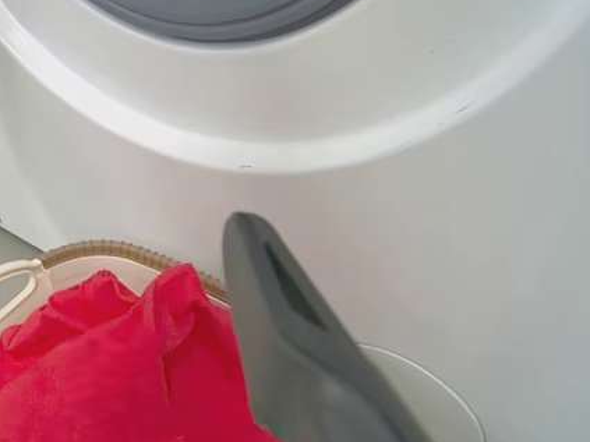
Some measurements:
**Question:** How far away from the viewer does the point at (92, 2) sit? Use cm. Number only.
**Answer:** 46.3

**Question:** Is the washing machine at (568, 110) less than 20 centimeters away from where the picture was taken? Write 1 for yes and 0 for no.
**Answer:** 0

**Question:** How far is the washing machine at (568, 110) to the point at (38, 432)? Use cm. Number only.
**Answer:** 33.7

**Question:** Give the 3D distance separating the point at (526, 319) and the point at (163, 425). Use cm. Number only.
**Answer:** 20.6

